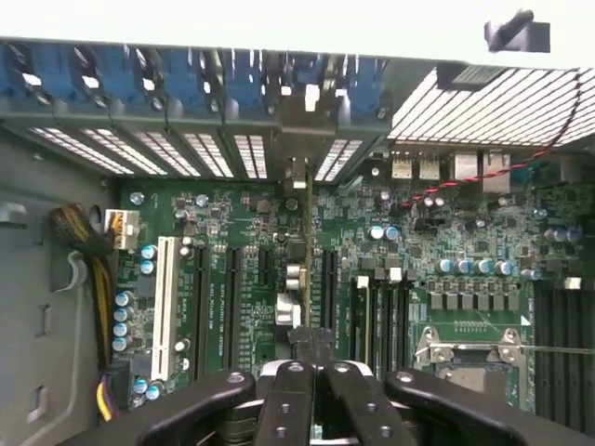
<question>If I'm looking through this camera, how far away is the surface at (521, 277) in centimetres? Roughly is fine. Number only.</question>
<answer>25</answer>
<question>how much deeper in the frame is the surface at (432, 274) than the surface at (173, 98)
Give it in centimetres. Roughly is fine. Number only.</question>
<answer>11</answer>
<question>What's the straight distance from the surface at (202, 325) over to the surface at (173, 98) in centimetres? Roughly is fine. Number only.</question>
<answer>15</answer>
